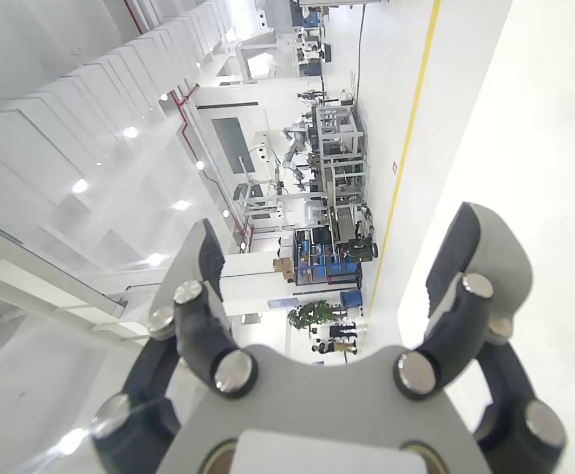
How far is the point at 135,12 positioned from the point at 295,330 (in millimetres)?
7441

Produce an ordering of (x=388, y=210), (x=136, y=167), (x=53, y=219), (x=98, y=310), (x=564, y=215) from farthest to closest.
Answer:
(x=98, y=310) → (x=136, y=167) → (x=53, y=219) → (x=388, y=210) → (x=564, y=215)

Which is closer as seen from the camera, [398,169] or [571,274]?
[571,274]

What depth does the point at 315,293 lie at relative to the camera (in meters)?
6.05

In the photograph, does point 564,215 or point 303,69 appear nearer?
point 564,215

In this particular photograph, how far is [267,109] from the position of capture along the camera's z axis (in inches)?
218.87

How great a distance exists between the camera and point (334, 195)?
4366 mm

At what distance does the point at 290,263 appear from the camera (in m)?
5.88

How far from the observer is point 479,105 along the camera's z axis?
0.30 m

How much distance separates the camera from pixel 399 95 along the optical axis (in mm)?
2118

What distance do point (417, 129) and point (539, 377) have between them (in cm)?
218.9

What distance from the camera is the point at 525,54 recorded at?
8.40 inches

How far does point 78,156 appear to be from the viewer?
3.20 meters

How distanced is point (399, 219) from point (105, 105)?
3910 mm

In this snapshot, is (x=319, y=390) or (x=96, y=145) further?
(x=96, y=145)

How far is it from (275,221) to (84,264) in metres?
3.56

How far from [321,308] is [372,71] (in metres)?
5.18

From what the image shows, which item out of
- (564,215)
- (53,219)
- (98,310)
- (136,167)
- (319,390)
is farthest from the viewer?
(98,310)

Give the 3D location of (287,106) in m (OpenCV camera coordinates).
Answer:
(0.012, -3.121, 5.416)

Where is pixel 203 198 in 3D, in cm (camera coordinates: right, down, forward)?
(-196.3, -99.1, 620.9)

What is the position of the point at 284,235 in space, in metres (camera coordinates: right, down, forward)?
(-0.001, -0.092, 6.442)

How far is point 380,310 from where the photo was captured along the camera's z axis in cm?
414.4

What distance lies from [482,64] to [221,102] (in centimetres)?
572.6
